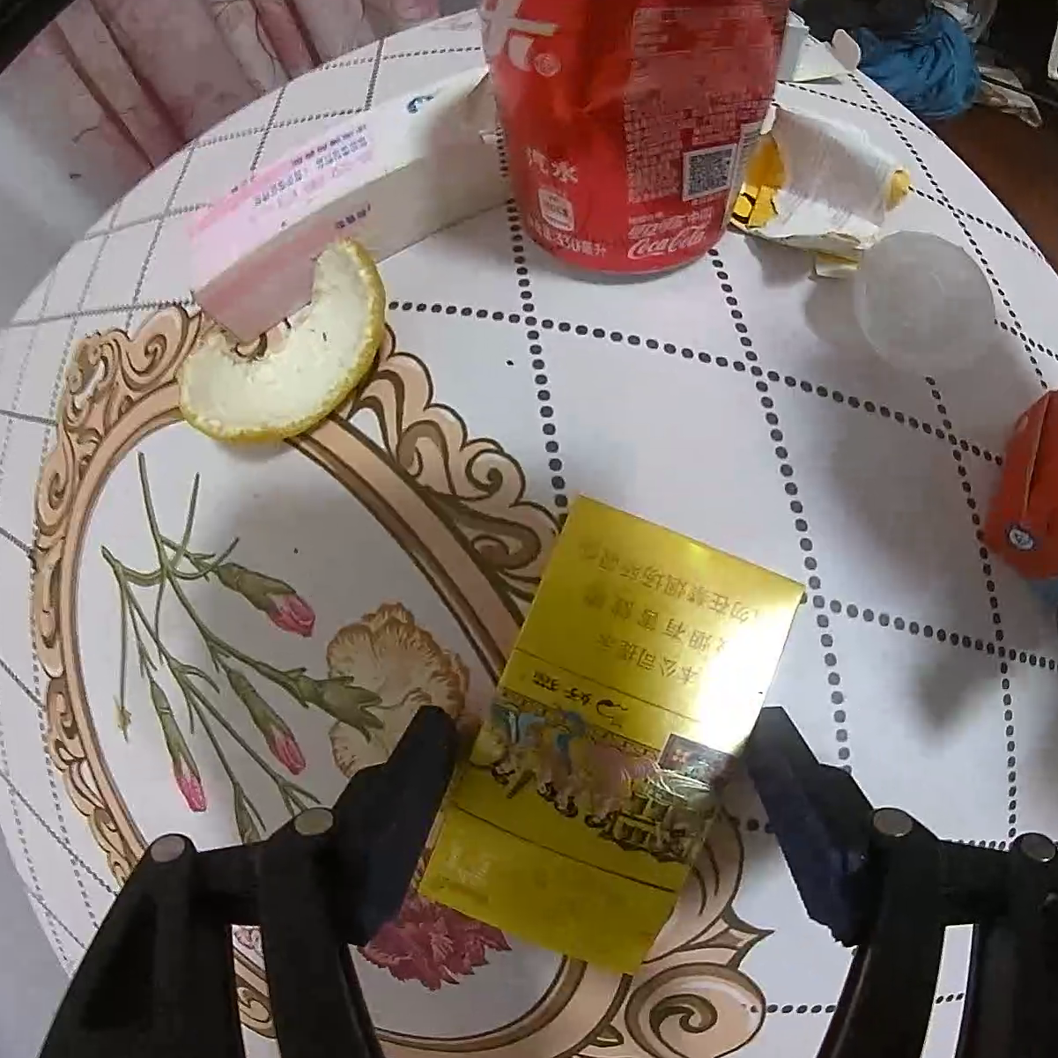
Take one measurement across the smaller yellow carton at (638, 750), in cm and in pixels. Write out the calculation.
True size ≈ 4.8 cm
Opposite edges: (495, 689), (718, 785)
Size in the image = √((718 − 495)² + (785 − 689)²) = 243 px
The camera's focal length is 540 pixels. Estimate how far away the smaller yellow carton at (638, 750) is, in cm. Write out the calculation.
Depth = focal length × true size / size in the image = 540 × 4.8 / 243 = 10.7 cm
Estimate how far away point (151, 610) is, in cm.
11.2
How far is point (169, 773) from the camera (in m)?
0.10
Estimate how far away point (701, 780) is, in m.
0.10
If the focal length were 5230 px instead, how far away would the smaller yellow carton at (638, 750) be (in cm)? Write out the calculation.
Depth = focal length × true size / size in the image = 5230 × 4.8 / 243 = 103.3 cm
